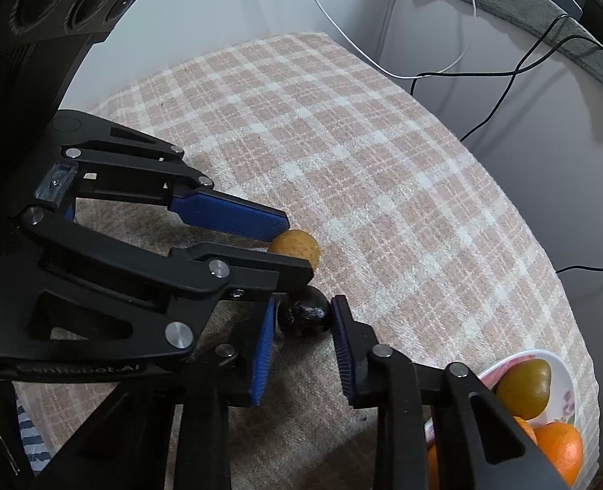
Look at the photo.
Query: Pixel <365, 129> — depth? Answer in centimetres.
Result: About 18.0 centimetres.
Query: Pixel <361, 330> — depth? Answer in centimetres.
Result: About 9.4 centimetres.
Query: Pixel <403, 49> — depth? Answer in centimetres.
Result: About 31.1 centimetres.
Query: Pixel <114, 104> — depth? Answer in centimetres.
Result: About 18.2 centimetres.
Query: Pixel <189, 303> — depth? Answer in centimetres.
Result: About 6.5 centimetres.
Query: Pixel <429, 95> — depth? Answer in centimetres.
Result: About 33.0 centimetres.
